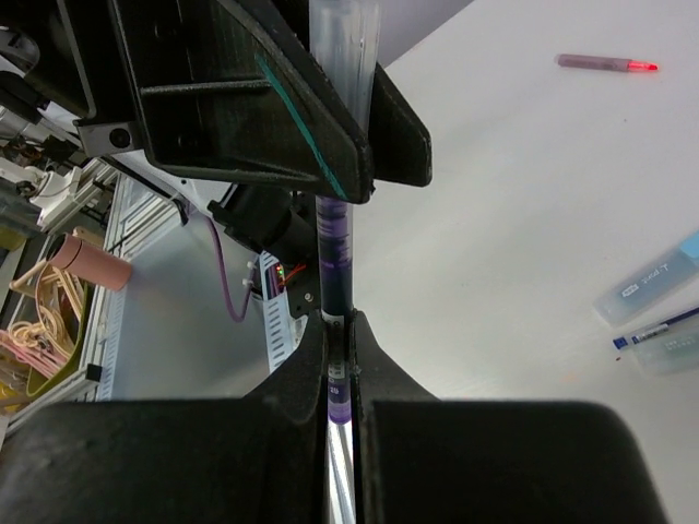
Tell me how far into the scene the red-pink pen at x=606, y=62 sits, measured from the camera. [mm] Approx. 441 mm
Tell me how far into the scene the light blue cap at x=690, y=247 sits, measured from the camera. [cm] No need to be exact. Approx. 32 cm
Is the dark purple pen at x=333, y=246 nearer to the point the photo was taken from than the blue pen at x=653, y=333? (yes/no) Yes
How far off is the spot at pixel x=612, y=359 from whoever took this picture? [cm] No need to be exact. Approx. 33 cm
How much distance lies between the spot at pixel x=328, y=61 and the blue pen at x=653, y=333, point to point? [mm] Approx. 335 mm
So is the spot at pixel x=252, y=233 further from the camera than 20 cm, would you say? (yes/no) Yes
